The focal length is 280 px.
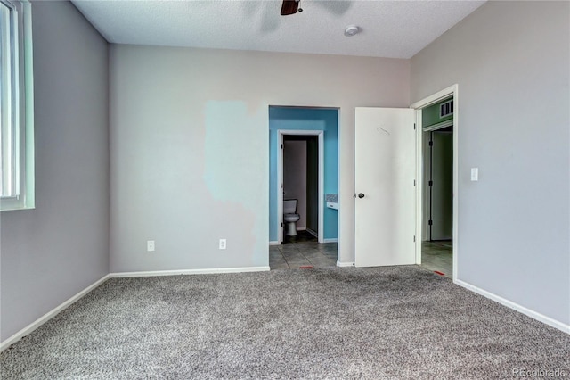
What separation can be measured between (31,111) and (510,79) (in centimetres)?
366

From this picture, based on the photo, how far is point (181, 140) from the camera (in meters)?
3.26

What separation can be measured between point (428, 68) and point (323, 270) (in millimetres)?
2670

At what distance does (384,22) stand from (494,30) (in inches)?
36.9

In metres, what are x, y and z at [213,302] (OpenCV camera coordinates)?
(-0.62, 0.98, 2.45)

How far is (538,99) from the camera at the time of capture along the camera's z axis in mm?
2094

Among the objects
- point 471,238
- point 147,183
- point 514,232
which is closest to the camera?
point 514,232

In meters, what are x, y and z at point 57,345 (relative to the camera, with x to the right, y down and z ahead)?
(-1.44, 0.98, 1.79)

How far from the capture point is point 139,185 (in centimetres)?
321

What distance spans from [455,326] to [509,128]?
1.63m

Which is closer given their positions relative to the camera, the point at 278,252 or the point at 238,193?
the point at 238,193

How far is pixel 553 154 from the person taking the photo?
199 centimetres

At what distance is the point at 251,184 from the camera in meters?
3.38

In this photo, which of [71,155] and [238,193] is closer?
[71,155]

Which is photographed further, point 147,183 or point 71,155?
point 147,183

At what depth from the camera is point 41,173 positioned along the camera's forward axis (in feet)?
6.91

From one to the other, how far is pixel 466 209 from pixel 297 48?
253cm

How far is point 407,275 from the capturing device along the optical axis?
3.19 m

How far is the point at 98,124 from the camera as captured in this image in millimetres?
2939

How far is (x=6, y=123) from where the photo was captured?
1.87 m

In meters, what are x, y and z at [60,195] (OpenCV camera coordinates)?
(-1.84, 0.05, 2.32)

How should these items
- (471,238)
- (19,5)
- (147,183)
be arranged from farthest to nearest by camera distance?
(147,183) → (471,238) → (19,5)

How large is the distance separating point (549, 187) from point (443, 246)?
2955mm
